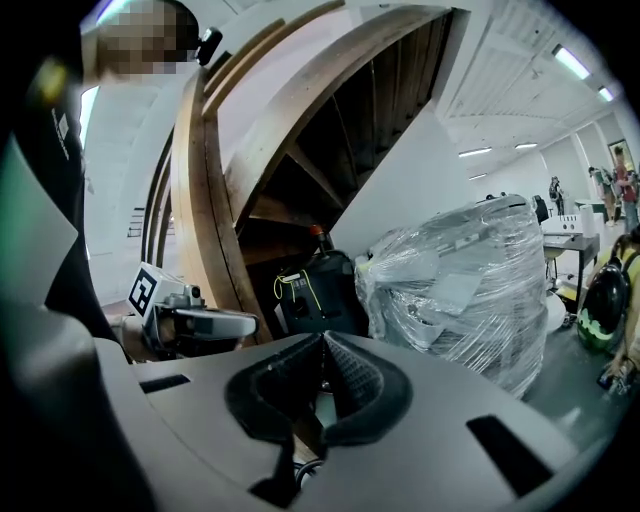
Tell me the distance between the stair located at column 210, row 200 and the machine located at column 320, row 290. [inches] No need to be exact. 29
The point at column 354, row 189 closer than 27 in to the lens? No.
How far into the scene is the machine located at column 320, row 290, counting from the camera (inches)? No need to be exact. 36
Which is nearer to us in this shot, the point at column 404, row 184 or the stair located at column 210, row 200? stair located at column 210, row 200
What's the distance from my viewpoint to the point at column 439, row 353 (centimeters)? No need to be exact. 31
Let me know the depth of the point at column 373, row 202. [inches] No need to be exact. 60
